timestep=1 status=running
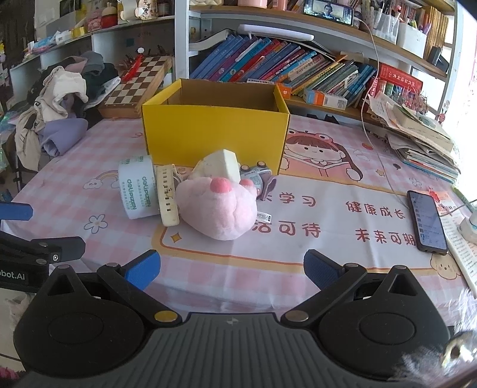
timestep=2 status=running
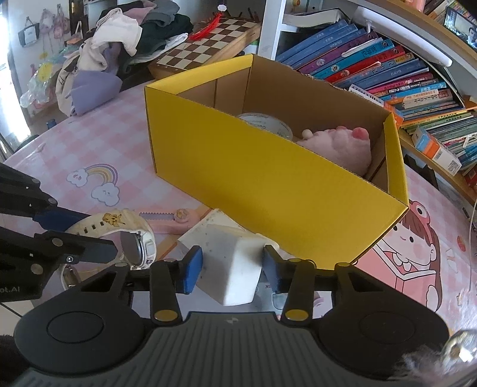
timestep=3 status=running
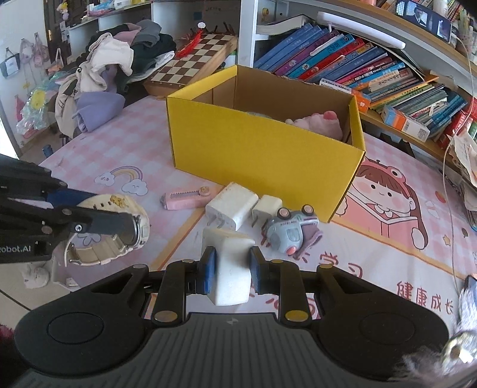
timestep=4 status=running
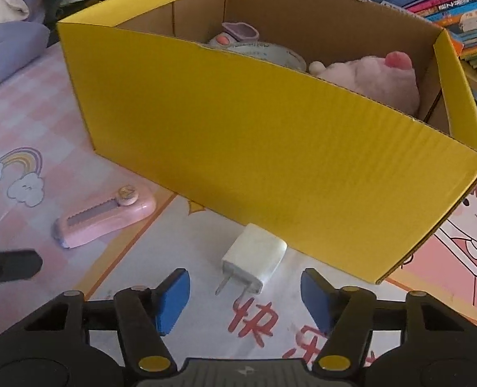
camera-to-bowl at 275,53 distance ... 28 centimetres.
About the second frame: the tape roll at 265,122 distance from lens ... 32 centimetres.
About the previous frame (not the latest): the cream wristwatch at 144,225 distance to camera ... 18 centimetres.
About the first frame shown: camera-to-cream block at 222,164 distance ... 31 centimetres.
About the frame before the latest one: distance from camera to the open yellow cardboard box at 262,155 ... 25 centimetres.
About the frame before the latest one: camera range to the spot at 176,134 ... 29 centimetres.
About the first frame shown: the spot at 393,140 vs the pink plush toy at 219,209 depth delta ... 26 centimetres.
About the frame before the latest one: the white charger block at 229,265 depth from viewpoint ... 13 centimetres.
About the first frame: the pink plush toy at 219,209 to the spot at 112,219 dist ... 18 centimetres.
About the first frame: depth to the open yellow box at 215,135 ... 35 centimetres.
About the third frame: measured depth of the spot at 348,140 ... 28 centimetres.
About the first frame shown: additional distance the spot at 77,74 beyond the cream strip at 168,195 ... 23 centimetres.
